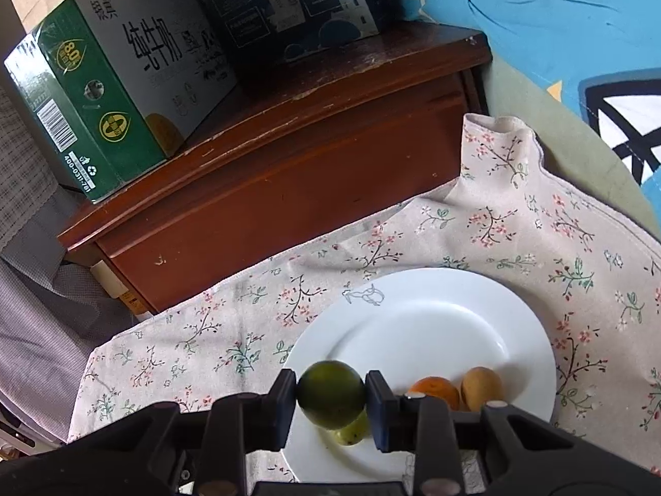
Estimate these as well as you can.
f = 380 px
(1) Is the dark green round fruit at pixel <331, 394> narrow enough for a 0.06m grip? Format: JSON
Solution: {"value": true}
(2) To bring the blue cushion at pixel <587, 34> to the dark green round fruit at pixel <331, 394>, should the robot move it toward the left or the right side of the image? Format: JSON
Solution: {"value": "left"}
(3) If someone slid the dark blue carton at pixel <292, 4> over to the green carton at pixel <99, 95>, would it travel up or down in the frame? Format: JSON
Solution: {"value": "down"}
